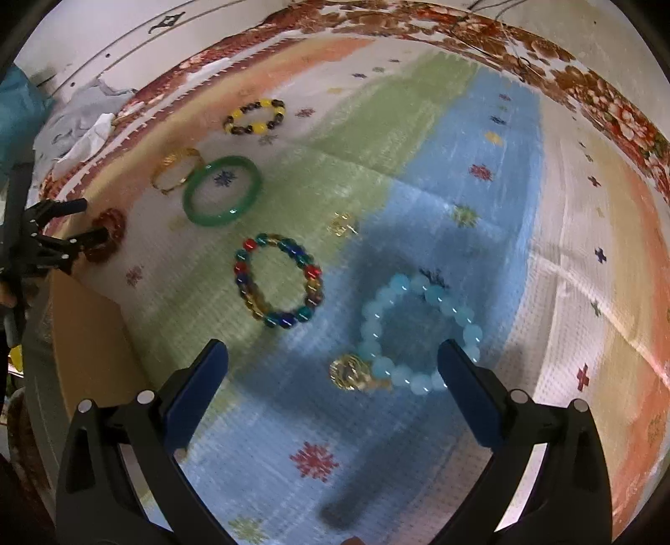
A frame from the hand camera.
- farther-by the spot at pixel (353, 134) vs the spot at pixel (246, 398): 9.1 cm
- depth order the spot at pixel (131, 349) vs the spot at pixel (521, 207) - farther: the spot at pixel (521, 207)
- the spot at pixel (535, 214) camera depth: 15.8 cm
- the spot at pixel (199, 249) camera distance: 17.5 cm
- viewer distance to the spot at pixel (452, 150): 19.6 cm
